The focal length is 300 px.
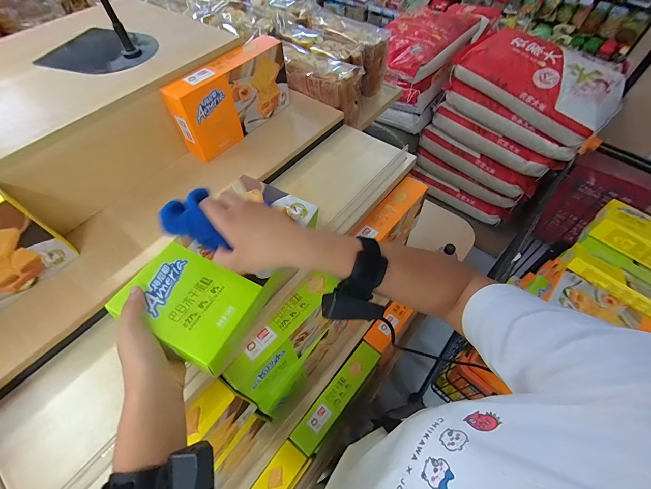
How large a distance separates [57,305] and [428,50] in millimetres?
1681

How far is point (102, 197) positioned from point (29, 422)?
1.144ft

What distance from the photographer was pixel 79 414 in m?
0.390

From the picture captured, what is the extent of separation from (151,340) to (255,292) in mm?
116

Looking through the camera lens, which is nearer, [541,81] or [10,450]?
[10,450]

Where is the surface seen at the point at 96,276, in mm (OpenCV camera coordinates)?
(-363, 51, 478)

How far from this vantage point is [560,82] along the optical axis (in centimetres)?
120.5

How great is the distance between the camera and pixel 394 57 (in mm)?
1478

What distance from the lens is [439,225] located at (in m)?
1.245

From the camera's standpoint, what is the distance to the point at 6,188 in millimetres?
428

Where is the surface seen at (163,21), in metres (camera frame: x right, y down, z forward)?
(-0.338, -0.464, 0.627)

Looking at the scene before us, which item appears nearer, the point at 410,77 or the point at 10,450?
the point at 10,450

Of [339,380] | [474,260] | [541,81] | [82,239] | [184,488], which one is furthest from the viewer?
[474,260]

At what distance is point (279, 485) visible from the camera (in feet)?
1.971

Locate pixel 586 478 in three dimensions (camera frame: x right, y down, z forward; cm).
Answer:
(14.3, 12.8, 16.4)

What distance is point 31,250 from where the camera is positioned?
0.442 metres

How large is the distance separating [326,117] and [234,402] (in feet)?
1.963

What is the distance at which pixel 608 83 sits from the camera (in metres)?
1.195

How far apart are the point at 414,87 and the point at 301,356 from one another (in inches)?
55.31

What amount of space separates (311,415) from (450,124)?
155.2 cm

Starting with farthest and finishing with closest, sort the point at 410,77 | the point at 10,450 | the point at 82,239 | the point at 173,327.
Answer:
1. the point at 410,77
2. the point at 82,239
3. the point at 10,450
4. the point at 173,327

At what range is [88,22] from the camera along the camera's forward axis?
2.164 feet

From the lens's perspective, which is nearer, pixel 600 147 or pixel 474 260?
pixel 600 147
